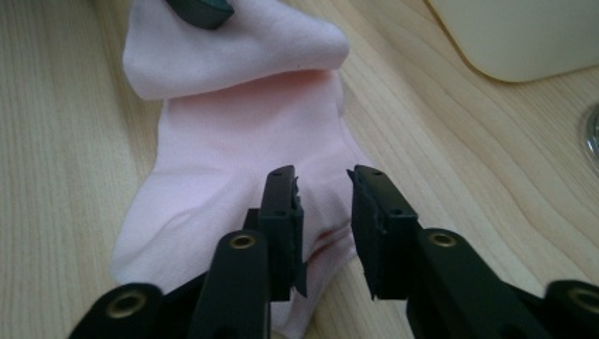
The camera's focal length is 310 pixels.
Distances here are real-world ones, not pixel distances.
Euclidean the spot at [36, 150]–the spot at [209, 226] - 0.100 metres
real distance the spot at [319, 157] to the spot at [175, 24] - 0.068 metres
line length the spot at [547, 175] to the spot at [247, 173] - 0.134 metres
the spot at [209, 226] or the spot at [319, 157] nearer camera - the spot at [209, 226]
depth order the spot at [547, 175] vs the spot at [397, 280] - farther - the spot at [547, 175]
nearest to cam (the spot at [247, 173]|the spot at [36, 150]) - the spot at [247, 173]
